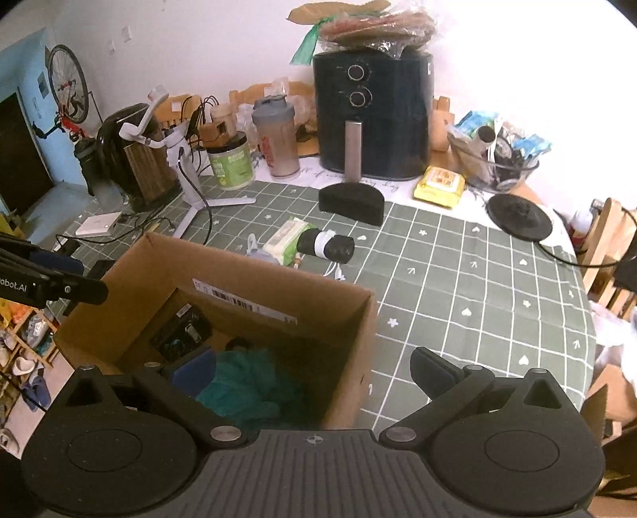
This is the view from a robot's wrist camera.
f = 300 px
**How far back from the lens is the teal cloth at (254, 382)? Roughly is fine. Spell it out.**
ten inches

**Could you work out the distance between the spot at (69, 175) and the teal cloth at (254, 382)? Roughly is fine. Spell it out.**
one hundred sixty-two inches

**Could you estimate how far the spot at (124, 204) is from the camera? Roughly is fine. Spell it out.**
twenty-eight inches

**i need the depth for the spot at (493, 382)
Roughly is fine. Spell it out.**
three inches

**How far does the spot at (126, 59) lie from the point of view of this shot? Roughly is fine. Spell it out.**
forty-two inches

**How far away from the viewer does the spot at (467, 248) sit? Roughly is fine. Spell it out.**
eighteen inches

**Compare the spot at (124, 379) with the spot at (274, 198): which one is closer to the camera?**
the spot at (124, 379)

